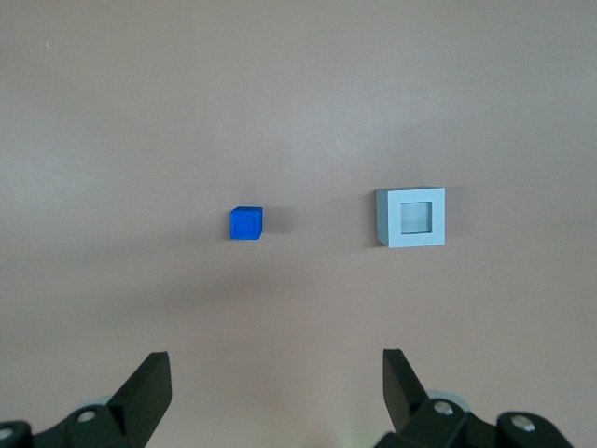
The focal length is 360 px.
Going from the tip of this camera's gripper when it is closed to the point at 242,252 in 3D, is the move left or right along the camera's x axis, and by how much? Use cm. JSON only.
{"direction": "left", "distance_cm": 9.7}

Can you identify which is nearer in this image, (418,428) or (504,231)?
(418,428)

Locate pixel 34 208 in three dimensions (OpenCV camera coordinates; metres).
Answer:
(-0.469, -0.028, 0.622)

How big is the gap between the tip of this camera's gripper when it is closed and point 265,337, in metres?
0.536

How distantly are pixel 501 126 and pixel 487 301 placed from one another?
32.0cm

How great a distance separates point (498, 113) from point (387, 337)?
44.8 centimetres

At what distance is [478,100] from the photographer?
24.41 inches

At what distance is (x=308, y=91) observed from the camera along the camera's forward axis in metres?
0.610

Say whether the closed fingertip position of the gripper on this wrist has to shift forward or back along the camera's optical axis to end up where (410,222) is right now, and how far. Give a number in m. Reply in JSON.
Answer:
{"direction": "forward", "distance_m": 0.422}

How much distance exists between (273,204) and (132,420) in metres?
0.532

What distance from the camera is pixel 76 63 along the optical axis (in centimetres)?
59.1

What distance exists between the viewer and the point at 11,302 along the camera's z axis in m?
0.643

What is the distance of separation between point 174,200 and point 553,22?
71.6 centimetres

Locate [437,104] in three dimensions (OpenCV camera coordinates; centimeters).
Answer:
(23.2, -20.9, 61.9)

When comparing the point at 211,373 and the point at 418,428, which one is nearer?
the point at 418,428

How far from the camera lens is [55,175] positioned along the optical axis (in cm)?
61.5

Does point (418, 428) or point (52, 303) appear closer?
point (418, 428)

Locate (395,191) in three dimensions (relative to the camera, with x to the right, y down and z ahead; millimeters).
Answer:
(144, -51, 561)

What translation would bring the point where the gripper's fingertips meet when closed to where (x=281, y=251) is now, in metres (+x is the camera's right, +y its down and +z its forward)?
(-0.029, -0.005, 0.491)

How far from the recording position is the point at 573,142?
63.4 centimetres

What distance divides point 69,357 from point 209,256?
32.6cm

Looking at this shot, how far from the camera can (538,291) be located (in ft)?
2.196

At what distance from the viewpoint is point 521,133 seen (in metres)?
0.630

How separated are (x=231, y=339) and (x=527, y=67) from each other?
2.331 ft

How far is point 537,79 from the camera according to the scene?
2.026 feet
